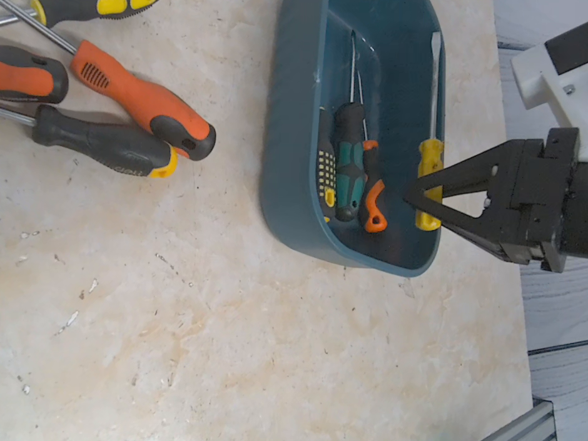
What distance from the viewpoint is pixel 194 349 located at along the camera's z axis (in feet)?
0.912

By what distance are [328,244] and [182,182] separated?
10.6 centimetres

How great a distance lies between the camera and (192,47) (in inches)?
11.97

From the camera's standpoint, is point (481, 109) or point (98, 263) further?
point (481, 109)

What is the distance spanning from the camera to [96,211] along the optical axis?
0.777 feet

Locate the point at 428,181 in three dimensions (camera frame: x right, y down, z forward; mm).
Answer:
(92, -26, 343)

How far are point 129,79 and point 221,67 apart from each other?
0.097 metres

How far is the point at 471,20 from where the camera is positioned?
2.190 ft

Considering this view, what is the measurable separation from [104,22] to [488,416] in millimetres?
596

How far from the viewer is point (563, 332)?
72.8 cm

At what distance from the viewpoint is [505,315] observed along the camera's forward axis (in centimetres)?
64.9

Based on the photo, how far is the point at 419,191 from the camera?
343 millimetres

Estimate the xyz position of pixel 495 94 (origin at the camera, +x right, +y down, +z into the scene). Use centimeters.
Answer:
(27.3, -16.7, 69.8)

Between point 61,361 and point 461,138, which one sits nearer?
point 61,361

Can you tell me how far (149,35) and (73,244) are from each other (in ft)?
0.481

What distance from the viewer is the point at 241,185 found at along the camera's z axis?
12.81 inches
